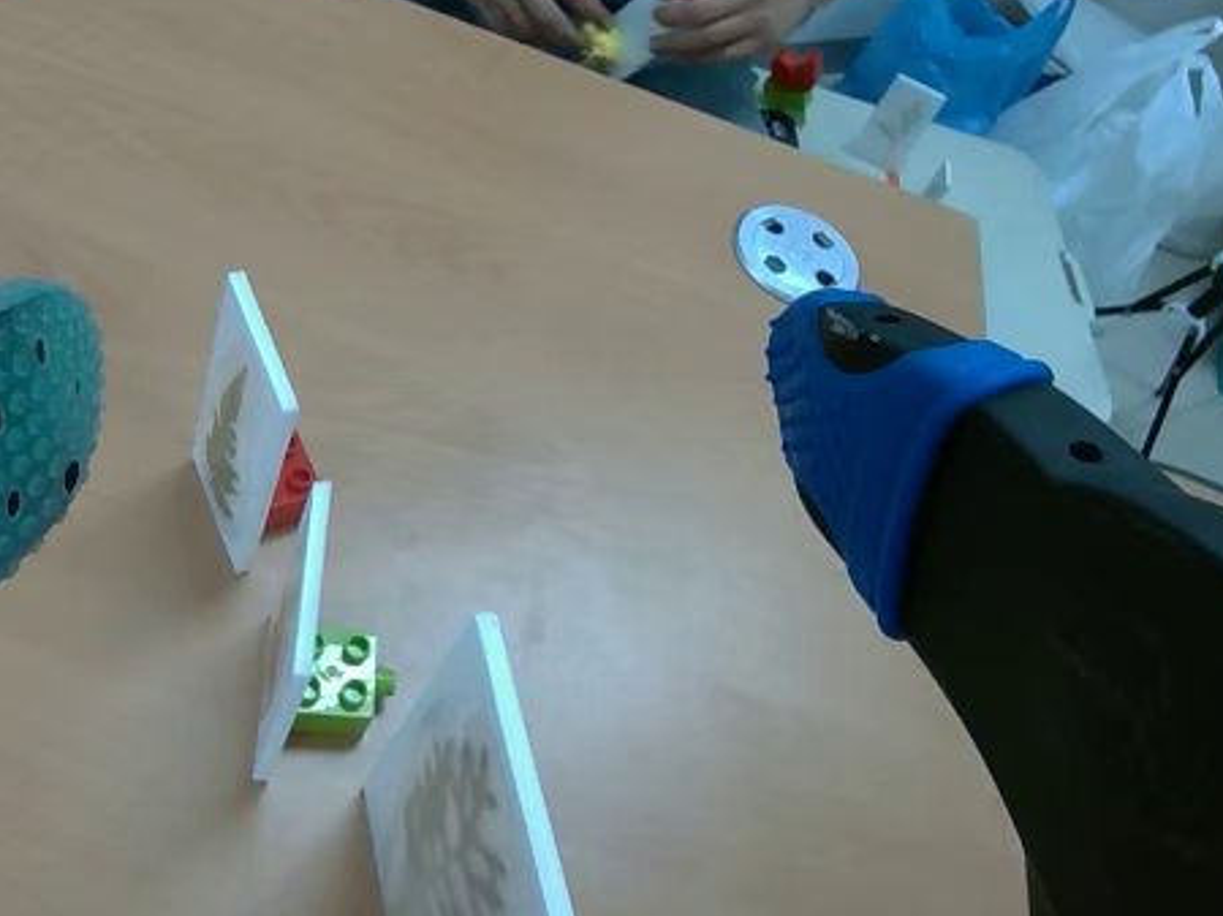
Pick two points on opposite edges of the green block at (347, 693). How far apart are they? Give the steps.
Physical size ≈ 3.7 cm
Opposite edges: (336, 735), (363, 633)
Size in pixels = √((363 - 336)² + (735 - 633)²) = 106 px
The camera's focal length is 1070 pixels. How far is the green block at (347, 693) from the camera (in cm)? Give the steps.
Depth = focal length × physical size / size in pixels = 1070 × 3.7 / 106 = 37.3 cm
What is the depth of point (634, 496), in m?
0.488
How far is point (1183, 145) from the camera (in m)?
1.817
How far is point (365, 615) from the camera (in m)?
0.416
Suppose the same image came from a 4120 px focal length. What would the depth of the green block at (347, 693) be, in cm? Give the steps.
Depth = focal length × physical size / size in pixels = 4120 × 3.7 / 106 = 143.8 cm
